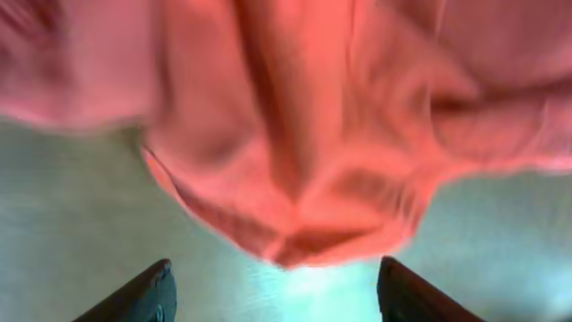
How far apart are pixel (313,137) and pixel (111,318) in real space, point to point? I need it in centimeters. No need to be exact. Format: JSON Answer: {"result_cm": 11}
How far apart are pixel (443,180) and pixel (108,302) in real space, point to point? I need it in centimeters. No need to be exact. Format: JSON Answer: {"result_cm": 21}
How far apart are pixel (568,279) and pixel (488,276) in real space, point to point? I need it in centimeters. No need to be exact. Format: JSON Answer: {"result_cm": 16}
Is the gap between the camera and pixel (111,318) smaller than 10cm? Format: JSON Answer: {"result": true}
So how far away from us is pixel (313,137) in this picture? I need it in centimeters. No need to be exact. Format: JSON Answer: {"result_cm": 15}
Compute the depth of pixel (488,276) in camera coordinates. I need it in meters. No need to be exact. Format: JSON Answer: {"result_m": 0.27}
